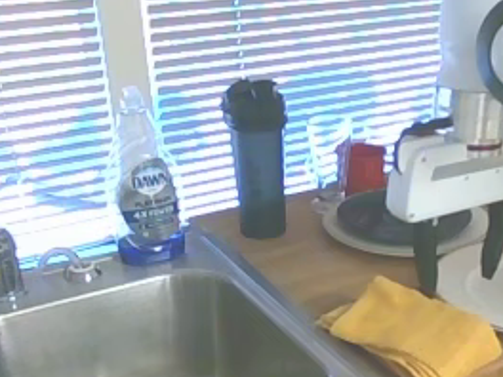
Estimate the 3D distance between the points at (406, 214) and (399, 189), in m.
0.026
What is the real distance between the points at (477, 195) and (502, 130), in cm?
7.9
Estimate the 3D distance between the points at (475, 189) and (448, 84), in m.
0.116
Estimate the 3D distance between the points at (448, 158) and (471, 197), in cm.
5.9
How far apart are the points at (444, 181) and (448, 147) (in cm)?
3.5
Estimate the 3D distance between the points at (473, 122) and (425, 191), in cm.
8.0
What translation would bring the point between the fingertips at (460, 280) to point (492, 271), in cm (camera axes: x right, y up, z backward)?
3.9, 1.1, -1.0
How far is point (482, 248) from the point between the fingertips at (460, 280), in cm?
4.9
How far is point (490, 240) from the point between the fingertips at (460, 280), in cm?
5.7
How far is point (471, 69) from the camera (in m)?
0.721
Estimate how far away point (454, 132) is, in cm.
74.8
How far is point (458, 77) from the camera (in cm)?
72.9
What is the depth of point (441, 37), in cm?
73.6
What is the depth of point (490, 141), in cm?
75.9
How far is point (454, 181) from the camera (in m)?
0.767
